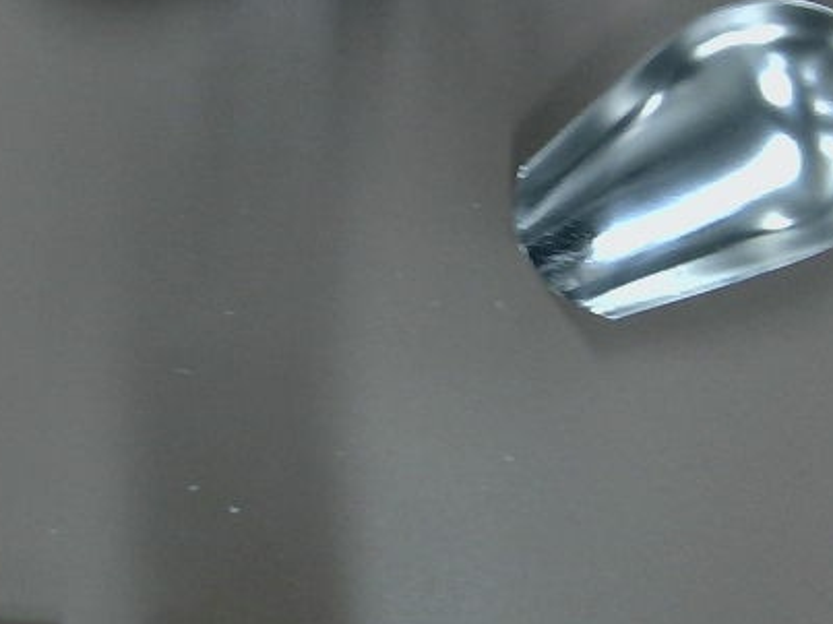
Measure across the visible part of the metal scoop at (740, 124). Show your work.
True size ≈ 10.0 cm
Edge pixels: (704, 16), (786, 263)
Size in the image = sqrt((786 - 704)^2 + (263 - 16)^2) = 260 px
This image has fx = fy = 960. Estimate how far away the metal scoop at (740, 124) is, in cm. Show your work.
Depth = focal length * true size / size in the image = 960 * 10.0 / 260 = 36.9 cm
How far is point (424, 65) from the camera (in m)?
0.414
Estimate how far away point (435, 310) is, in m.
0.408
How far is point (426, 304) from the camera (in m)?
0.408
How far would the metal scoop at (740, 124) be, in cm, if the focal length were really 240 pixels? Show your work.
Depth = focal length * true size / size in the image = 240 * 10.0 / 260 = 9.2 cm
